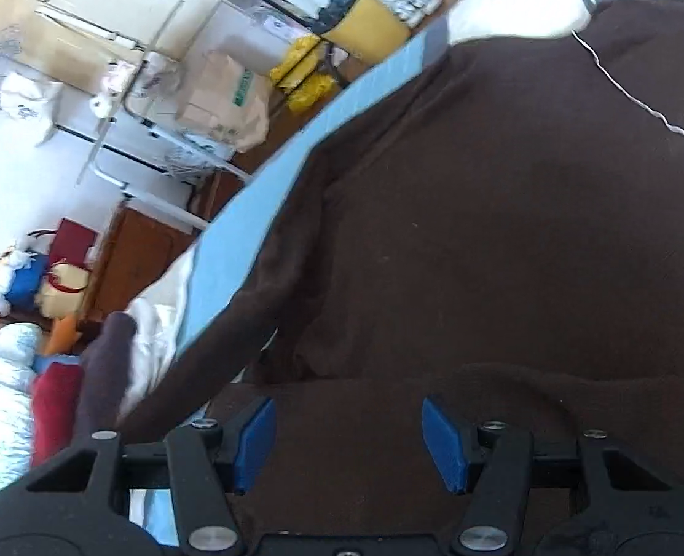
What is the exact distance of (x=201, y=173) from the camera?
184.6 cm

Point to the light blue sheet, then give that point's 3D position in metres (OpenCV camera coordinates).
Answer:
[243, 221], at (-0.131, -0.077, 0.601)

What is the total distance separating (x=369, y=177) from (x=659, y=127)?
0.225 m

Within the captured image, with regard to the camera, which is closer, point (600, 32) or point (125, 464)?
point (125, 464)

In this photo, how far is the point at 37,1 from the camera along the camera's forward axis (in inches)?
54.47

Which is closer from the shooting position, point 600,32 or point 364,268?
point 600,32

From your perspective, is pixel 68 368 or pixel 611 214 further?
pixel 68 368

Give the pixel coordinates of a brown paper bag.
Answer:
(231, 98)

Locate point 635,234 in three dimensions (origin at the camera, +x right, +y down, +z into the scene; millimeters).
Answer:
(128, -20, 169)

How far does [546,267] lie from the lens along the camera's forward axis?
0.662ft

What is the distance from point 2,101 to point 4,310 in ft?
3.044

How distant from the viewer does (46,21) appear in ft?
4.837

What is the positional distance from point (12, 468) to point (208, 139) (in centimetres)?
135.5

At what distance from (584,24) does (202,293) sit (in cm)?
56.8

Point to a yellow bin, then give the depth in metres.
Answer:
[369,24], 1.258 metres

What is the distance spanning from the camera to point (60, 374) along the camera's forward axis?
59.7cm

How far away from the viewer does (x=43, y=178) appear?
159.6 cm

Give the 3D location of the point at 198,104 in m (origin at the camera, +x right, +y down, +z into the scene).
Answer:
(-0.490, -0.600, 1.441)

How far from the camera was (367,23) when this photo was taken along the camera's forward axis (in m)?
1.252

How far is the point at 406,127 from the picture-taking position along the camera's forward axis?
33.5 cm

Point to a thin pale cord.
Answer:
(680, 131)
